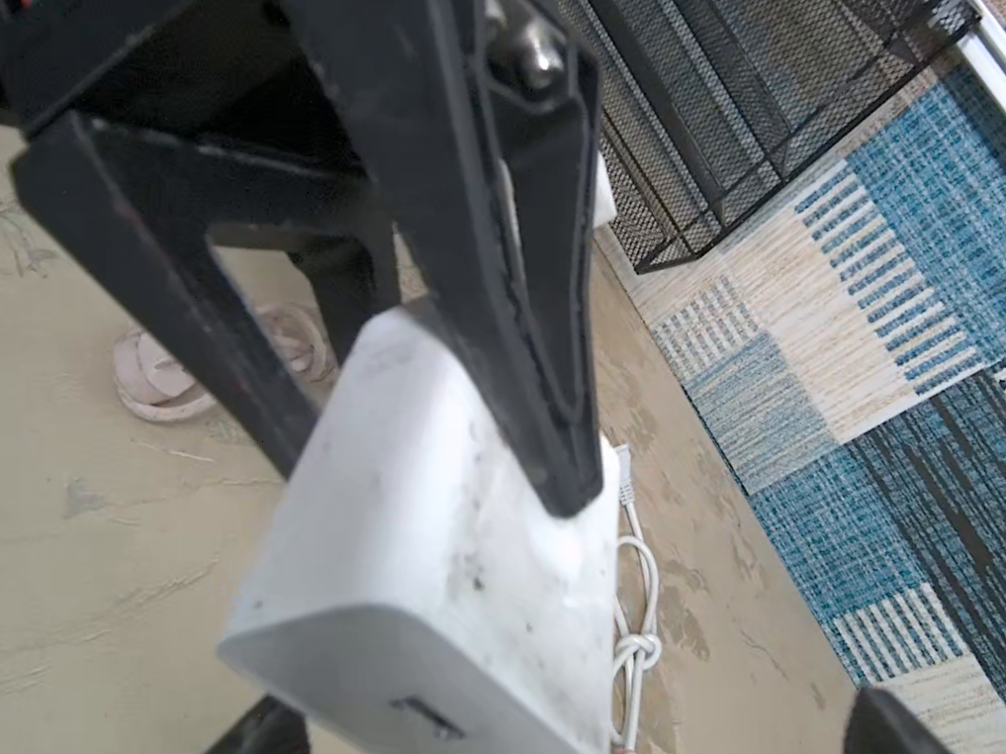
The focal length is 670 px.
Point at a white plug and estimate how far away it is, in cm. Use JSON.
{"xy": [427, 602], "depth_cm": 7.2}
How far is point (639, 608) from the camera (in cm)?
50.3
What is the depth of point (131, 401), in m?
0.325
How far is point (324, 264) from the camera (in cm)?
14.5
